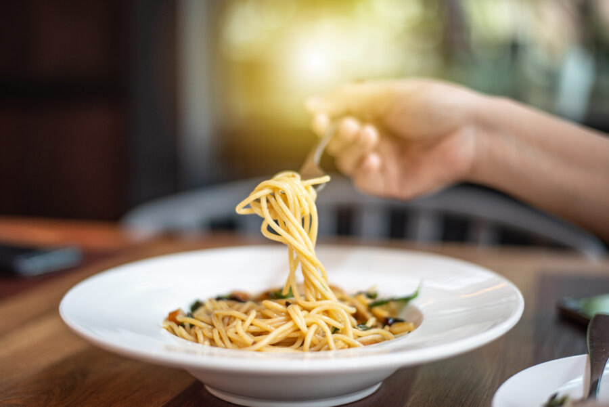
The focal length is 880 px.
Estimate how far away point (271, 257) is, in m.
0.647
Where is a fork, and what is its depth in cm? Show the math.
Location: (316, 156)
Edge pixels: (308, 179), (333, 121)
Span in pixels = √((333 - 308)² + (179 - 121)²) = 63 px
Actual span ≈ 4.5 cm
Distance = focal length × actual span / span in pixels = 880 × 4.5 / 63 = 62.9 cm
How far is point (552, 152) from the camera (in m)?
0.734
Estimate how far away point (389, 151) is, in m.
0.793
